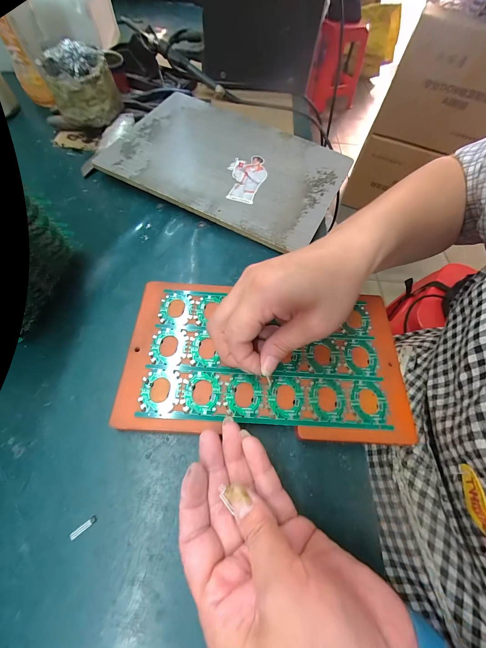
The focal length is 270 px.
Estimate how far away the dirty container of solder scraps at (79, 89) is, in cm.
35.8
